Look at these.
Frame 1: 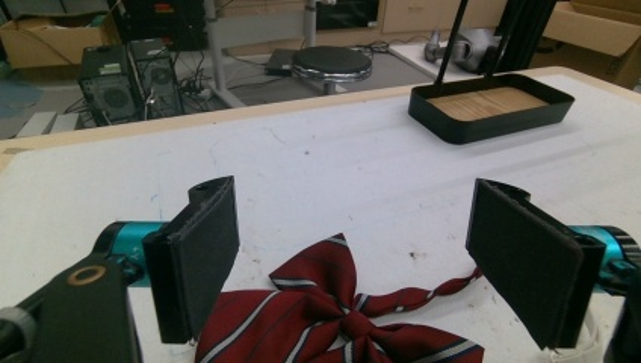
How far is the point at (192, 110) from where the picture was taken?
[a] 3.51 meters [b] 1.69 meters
[b]
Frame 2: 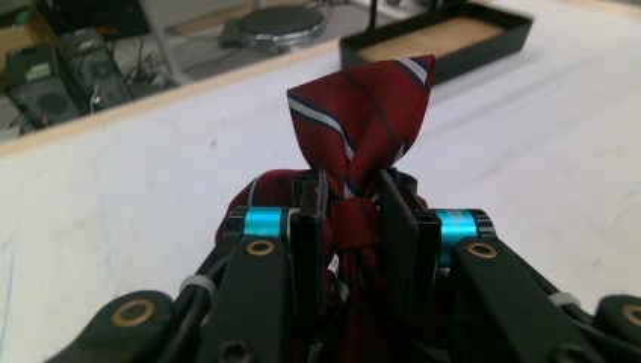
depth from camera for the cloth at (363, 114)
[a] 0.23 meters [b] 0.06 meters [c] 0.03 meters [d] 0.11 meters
[d]
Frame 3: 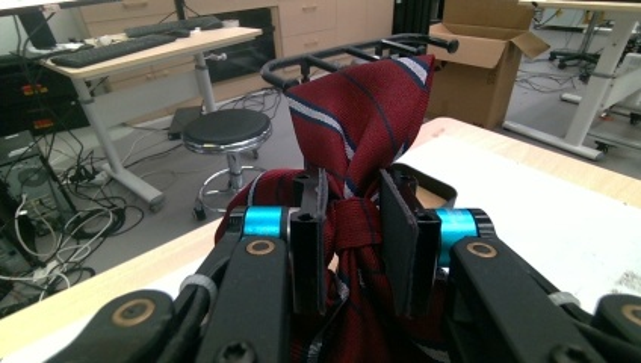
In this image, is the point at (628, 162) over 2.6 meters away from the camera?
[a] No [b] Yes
[a]
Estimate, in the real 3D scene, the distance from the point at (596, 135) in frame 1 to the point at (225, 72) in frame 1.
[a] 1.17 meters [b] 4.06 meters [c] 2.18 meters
[c]
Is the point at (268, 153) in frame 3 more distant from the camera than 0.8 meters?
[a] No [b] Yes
[b]
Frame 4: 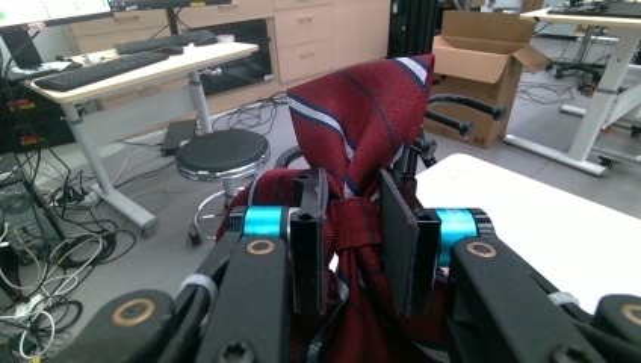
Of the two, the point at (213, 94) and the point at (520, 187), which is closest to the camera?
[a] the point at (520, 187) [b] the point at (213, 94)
[a]
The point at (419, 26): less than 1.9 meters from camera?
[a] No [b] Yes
[b]
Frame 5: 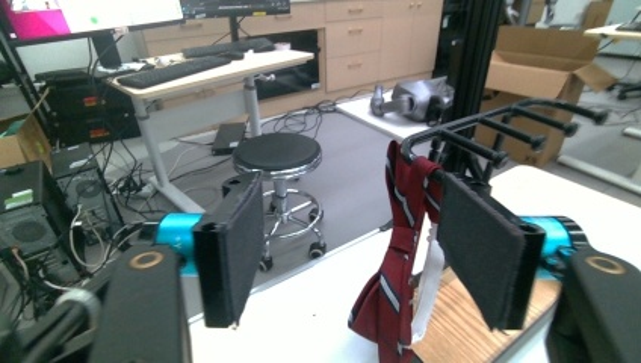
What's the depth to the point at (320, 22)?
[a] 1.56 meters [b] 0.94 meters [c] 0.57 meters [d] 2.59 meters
[d]
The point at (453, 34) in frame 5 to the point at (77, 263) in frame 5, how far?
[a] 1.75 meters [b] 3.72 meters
[b]
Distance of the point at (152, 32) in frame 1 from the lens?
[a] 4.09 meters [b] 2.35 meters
[b]
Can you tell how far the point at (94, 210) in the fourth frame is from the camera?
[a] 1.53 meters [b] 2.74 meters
[a]
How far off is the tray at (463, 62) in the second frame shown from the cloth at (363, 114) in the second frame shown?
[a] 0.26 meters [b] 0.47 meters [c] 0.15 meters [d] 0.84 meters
[a]
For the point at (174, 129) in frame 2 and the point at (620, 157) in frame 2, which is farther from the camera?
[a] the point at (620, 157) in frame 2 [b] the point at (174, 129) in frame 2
[b]
